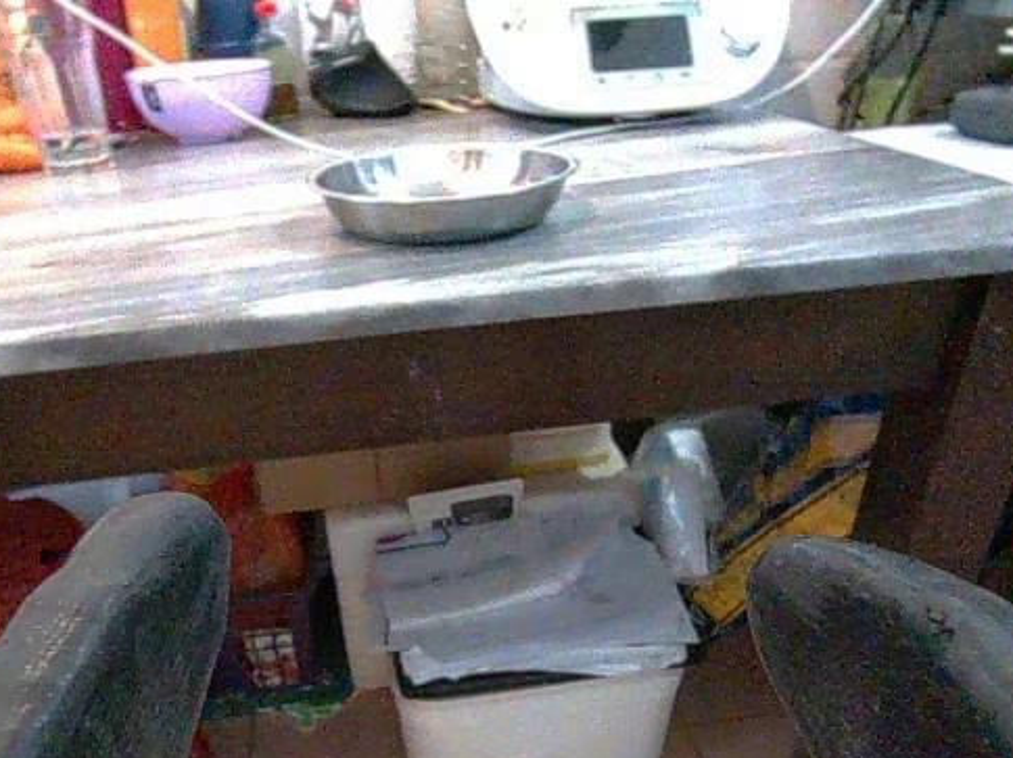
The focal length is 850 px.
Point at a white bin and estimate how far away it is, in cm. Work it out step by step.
Pixel: (539, 700)
Edges: (406, 750), (664, 733)
Apparent span = sqrt((664 - 406)^2 + (750 - 733)^2) = 259 px
Real span ≈ 30.0 cm
Depth = focal length * real span / apparent span = 850 * 30.0 / 259 = 98.5 cm
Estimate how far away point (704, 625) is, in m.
1.10
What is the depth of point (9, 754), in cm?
5.8
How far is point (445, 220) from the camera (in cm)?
43.6
